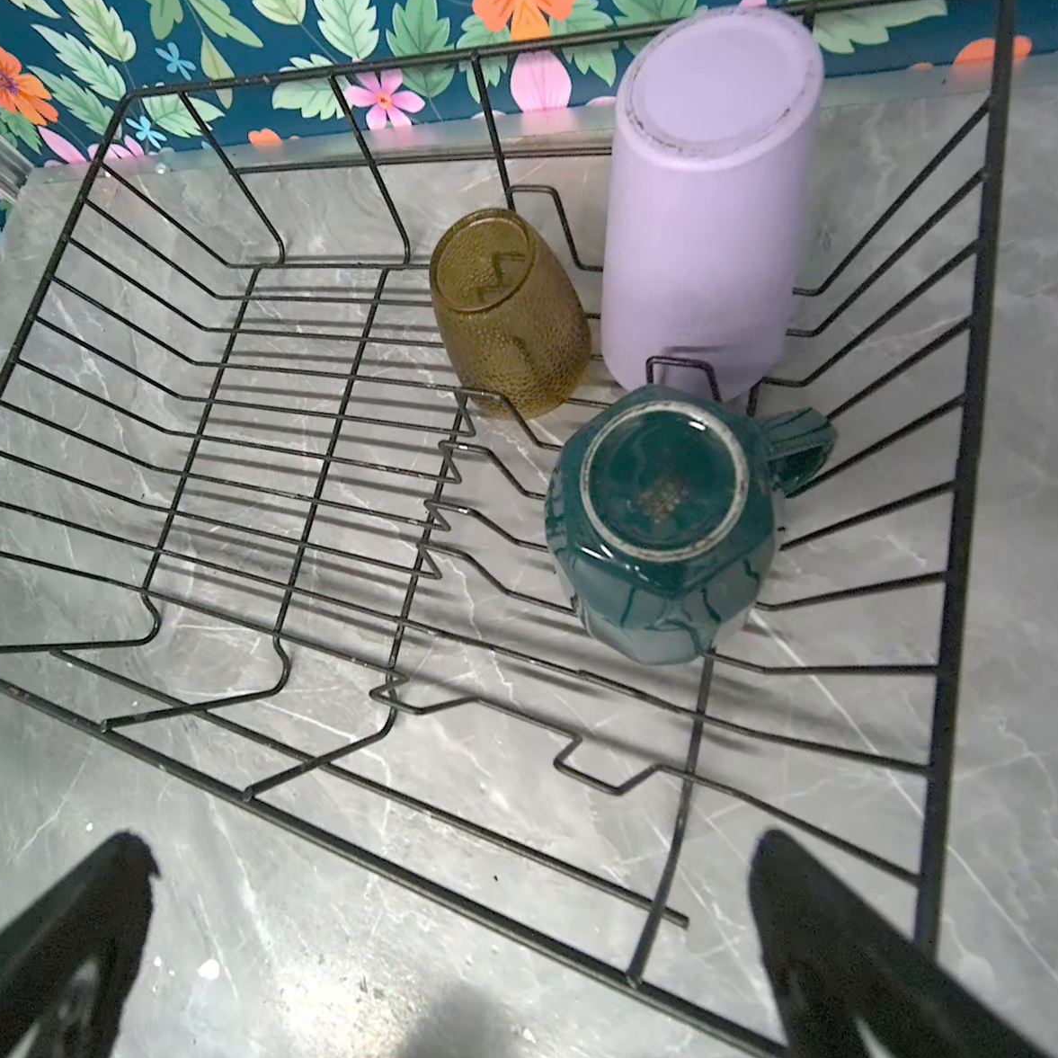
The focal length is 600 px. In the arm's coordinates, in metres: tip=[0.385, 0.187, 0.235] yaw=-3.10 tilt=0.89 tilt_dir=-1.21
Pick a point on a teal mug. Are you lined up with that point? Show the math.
Teal mug: pixel (675, 473)
Where the gripper would land, going straight down: (606, 794)
Offset right in the image ~ 0.045 m
Offset up in the image ~ 0.087 m
Image right, in the arm's axes = (cos(yaw), sin(yaw)) = (cos(-3.10), sin(-3.10)) = (-0.999, -0.042)
Image up, in the arm's axes = (-sin(yaw), cos(yaw)) = (0.042, -0.999)
Move = offset right * image right + offset up * image up = 0.045 * (-0.999, -0.042) + 0.087 * (0.042, -0.999) = (-0.041, -0.089) m
Goal = tip + move = (0.385, 0.187) + (-0.041, -0.089) = (0.344, 0.098) m
Distance to move = sqrt((-0.041)**2 + (-0.089)**2) = 0.098 m
Lined up (within 0.02 m)? 0.098 >= 0.02, so no
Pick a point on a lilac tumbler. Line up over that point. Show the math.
Lilac tumbler: pixel (723, 83)
Where the gripper would land, going straight down: (606, 794)
Offset right in the image ~ 0.074 m
Offset up in the image ~ 0.197 m
Image right, in the arm's axes = (cos(yaw), sin(yaw)) = (cos(-3.10), sin(-3.10)) = (-0.999, -0.042)
Image up, in the arm's axes = (-sin(yaw), cos(yaw)) = (0.042, -0.999)
Move = offset right * image right + offset up * image up = 0.074 * (-0.999, -0.042) + 0.197 * (0.042, -0.999) = (-0.066, -0.200) m
Goal = tip + move = (0.385, 0.187) + (-0.066, -0.200) = (0.319, -0.013) m
Distance to move = sqrt((-0.066)**2 + (-0.200)**2) = 0.211 m
Lined up already (within 0.02 m)? 0.211 >= 0.02, so no
